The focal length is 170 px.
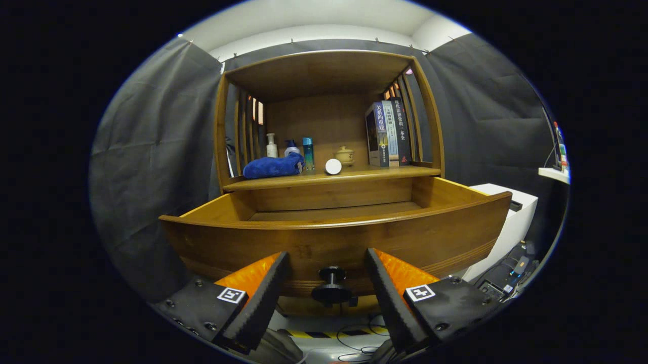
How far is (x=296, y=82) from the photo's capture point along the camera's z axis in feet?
1.648

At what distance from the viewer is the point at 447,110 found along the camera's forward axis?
1.018 metres

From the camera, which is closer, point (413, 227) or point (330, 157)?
point (413, 227)

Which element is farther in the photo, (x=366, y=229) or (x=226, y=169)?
(x=226, y=169)

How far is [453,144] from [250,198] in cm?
152.3

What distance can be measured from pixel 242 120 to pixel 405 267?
0.687 metres

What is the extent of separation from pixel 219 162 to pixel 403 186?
21.00 inches

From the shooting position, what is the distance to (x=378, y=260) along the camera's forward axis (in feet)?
0.404

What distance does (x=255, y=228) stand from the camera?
0.149 metres

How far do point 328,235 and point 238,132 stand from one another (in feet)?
1.795

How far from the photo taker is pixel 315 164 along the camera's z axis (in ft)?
2.326

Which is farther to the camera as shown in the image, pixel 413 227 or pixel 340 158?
pixel 340 158

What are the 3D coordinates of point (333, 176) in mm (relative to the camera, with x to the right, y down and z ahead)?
(11, -33, 386)

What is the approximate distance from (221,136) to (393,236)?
46.5 cm

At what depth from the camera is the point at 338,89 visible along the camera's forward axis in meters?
0.599

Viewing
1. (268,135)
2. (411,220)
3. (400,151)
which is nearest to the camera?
(411,220)

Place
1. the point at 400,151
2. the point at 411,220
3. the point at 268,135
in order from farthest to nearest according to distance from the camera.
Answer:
the point at 268,135, the point at 400,151, the point at 411,220

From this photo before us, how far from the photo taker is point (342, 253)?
150mm

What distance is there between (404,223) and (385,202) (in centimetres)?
36.4

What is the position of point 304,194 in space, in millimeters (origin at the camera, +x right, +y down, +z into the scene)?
(-72, 22, 496)

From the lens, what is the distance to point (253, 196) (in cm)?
49.8

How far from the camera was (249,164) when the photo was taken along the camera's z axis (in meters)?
0.474

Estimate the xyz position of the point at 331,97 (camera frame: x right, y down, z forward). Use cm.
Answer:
(1.3, -47.8, 65.0)
